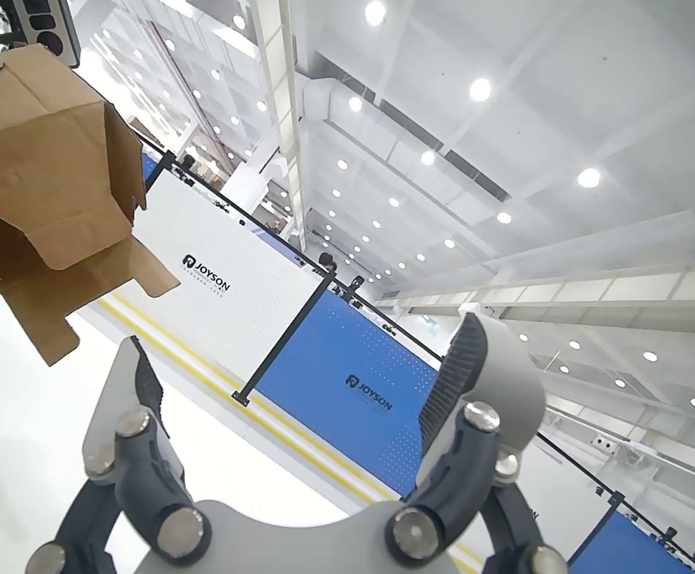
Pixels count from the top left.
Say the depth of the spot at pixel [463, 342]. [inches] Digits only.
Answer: 3.8
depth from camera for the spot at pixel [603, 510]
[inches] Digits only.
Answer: 98.2
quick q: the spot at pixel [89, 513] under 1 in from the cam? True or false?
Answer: False.
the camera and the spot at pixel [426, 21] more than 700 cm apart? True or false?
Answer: False.
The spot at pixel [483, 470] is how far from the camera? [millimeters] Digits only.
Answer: 69
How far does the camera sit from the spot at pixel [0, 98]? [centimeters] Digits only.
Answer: 11.9
